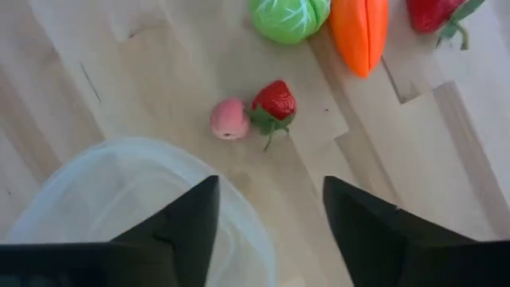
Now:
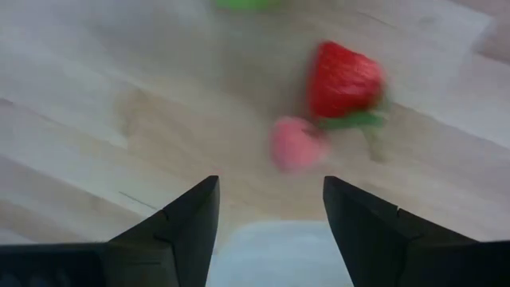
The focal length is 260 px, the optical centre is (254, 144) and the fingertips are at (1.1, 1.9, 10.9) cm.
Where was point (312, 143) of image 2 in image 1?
[242, 119]
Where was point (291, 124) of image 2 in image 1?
[239, 101]
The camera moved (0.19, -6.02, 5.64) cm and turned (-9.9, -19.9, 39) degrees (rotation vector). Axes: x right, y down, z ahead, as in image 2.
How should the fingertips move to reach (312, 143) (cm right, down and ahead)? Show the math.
In image 1: (242, 119)
Lens distortion: small
Without the rotation = (242, 119) rotated by (9.9, 19.9, -39) degrees = (299, 57)
Disparity in y = 57 - 143 = -86 px
Pixels from centre = 57 - 144 = -87 px
Depth = (focal length · move down - pixels from centre · move ahead) / disparity = (260 · (-6.02) - (-87) · 5.64) / (-86) = (-1565.2 - (-490.68)) / (-86) = -1074.52 / (-86) = 12.5 cm
Right of the camera = (x - centre x) · depth / focal length = (312 - 254) · 12.5 / 260 = 2.8 cm
Down from the camera = (y - centre y) · depth / focal length = (143 - 144) · 12.5 / 260 = 0.0 cm
From the fingertips = (right, down, depth) - fingertips = (2.8, 0.0, 12.5) - (1.1, 1.9, 10.9) = (1.7, -1.9, 1.6) cm
Would closing now pinch that exact spot? no
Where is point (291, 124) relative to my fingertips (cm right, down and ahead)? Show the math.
In image 1: (239, 101)
Lens distortion: small
Without the rotation = (239, 101) rotated by (9.9, 19.9, -39) degrees = (284, 44)
Disparity in y = 44 - 124 = -80 px
Pixels from centre = 44 - 144 = -100 px
Depth = (focal length · move down - pixels from centre · move ahead) / disparity = (260 · (-6.02) - (-100) · 5.64) / (-80) = (-1565.2 - (-564)) / (-80) = -1001.2 / (-80) = 12.5 cm
Right of the camera = (x - centre x) · depth / focal length = (291 - 254) · 12.5 / 260 = 1.8 cm
Down from the camera = (y - centre y) · depth / focal length = (124 - 144) · 12.5 / 260 = -1.0 cm
From the fingertips = (right, down, depth) - fingertips = (1.8, -1.0, 12.5) - (1.1, 1.9, 10.9) = (0.7, -2.9, 1.6) cm
Would closing now pinch that exact spot? no
